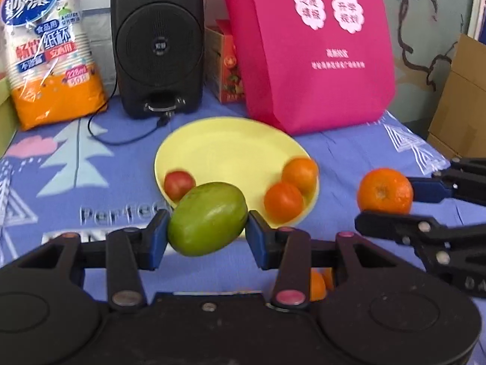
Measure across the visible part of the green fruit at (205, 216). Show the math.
Real span ≈ 3.6 cm
Edges: (196, 186), (216, 251)
Span in the image = √((216 − 196)² + (251 − 186)²) = 68 px
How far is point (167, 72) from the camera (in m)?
0.380
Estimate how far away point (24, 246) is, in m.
0.218
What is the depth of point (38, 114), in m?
0.360
